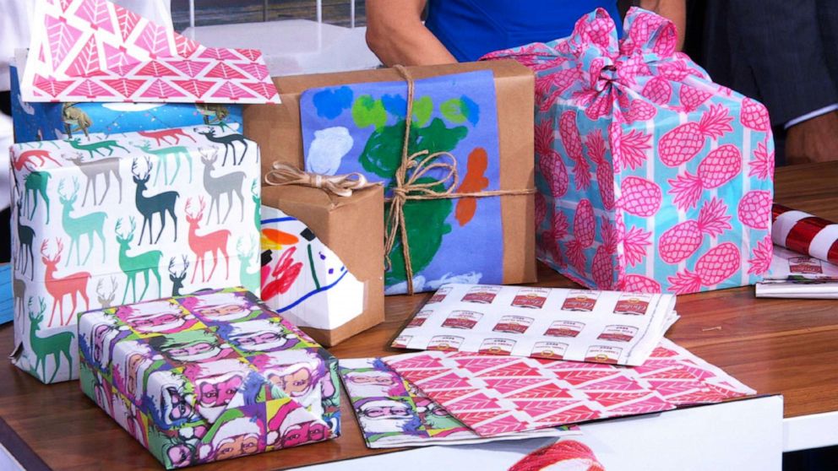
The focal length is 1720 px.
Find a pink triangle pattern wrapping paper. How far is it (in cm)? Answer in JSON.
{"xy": [560, 387], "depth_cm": 197.7}
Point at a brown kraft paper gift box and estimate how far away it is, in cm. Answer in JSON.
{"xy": [510, 142], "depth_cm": 226.8}
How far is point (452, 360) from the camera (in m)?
2.056
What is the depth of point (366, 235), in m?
2.130
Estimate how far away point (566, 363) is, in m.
2.049
